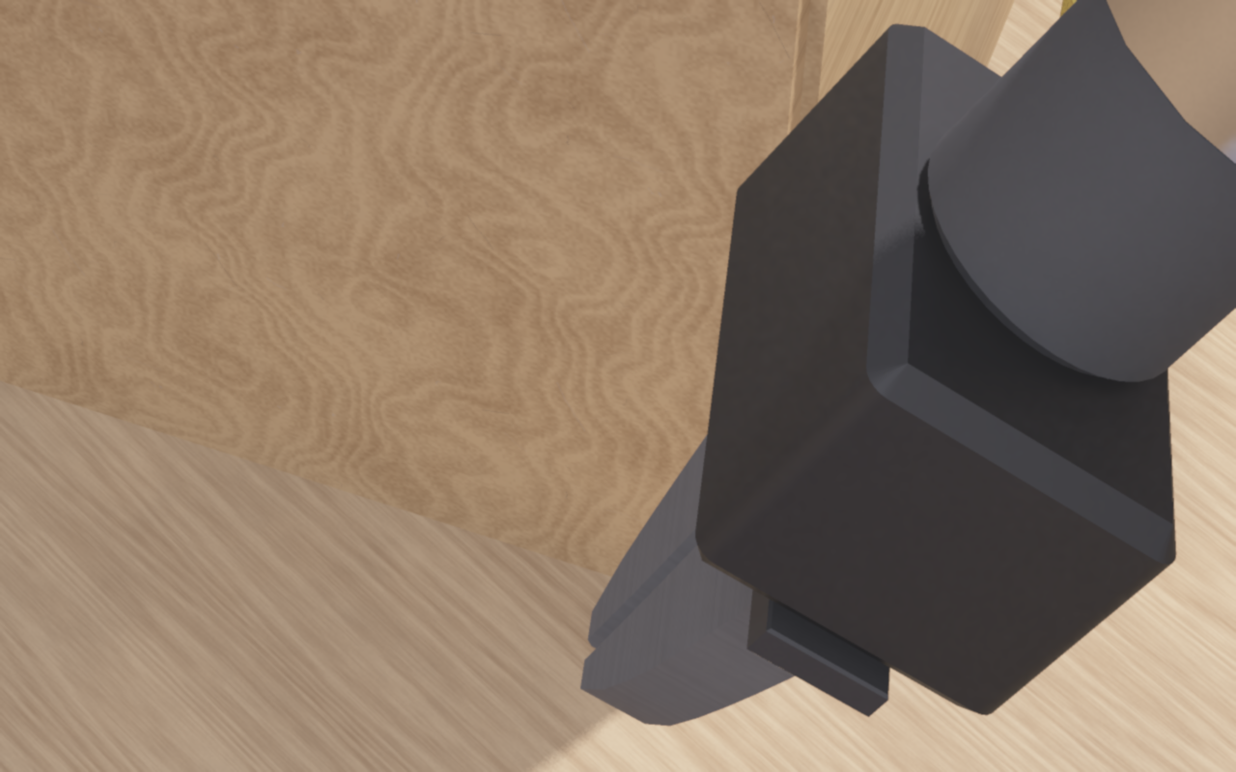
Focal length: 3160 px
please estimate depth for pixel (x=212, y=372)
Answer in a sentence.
Pixel (x=212, y=372) sits 77.8 centimetres from the camera.
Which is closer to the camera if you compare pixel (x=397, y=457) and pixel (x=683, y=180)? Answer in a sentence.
Of pixel (x=397, y=457) and pixel (x=683, y=180), the one in front from the camera's view is pixel (x=683, y=180).
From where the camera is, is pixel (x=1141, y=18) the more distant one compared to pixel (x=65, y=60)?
no
